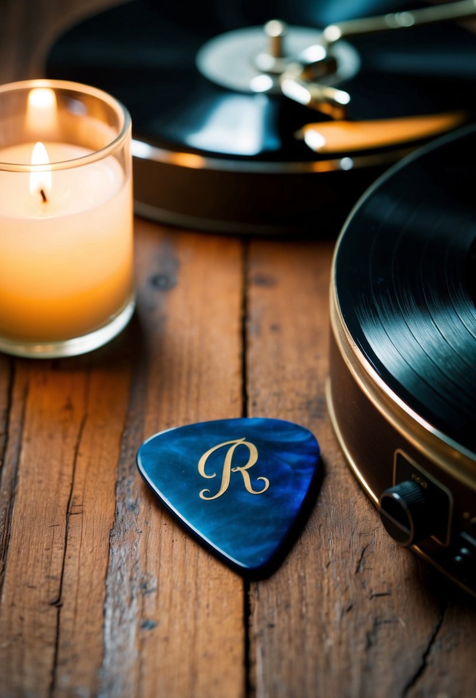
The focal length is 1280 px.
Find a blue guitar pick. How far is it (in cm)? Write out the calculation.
Position in the image: (233, 484)
Edge pixels: (139, 452), (301, 507)
Apparent size = sqrt((301 - 139)^2 + (507 - 452)^2) = 171 px
Actual size: about 2.7 cm
Distance from the camera = focal length * actual size / apparent size = 1280 * 2.7 / 171 = 20.2 cm
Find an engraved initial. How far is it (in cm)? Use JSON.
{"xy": [230, 469], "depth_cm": 20.2}
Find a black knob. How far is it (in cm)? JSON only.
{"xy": [407, 512], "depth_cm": 17.7}
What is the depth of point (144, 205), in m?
0.26
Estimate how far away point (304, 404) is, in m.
0.22
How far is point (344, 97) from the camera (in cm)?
24.8
